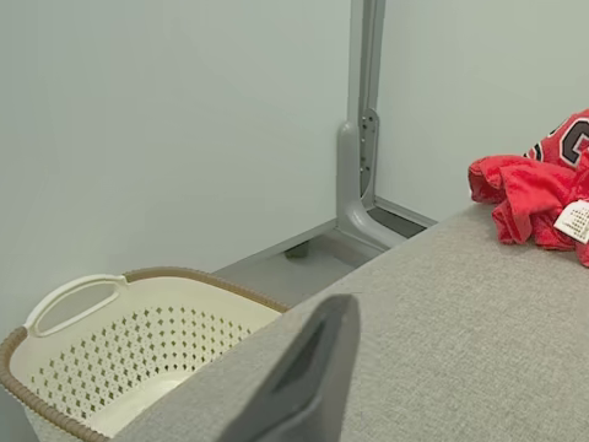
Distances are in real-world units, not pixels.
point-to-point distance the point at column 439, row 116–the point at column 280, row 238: 32.9cm
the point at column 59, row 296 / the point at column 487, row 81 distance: 64.4cm
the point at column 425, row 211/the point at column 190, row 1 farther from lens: The point at column 425, row 211
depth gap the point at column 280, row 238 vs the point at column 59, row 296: 25.2cm
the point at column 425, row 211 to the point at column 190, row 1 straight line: 52.8cm
